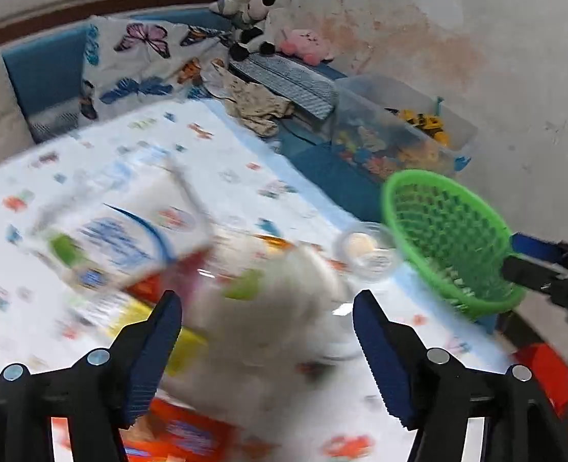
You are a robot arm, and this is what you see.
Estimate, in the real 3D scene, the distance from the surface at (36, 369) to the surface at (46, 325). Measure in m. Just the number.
0.045
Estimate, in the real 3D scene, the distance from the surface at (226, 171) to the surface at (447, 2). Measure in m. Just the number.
0.938
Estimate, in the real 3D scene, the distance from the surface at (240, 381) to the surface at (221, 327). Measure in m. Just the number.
0.040
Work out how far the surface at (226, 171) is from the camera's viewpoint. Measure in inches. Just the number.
15.9
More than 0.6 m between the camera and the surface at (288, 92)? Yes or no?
Yes.
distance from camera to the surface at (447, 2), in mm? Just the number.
705
